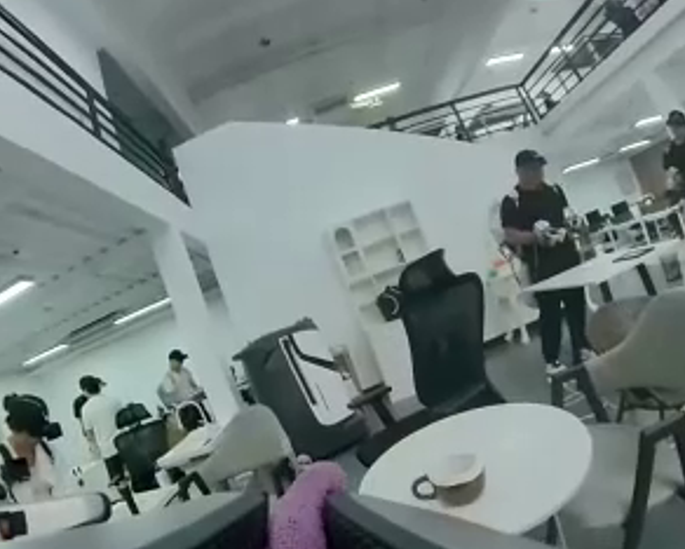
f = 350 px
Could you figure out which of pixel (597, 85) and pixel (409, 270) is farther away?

pixel (597, 85)

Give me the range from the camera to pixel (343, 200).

4.09 m

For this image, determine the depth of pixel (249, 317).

3.92 m

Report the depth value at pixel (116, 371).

4.47 m

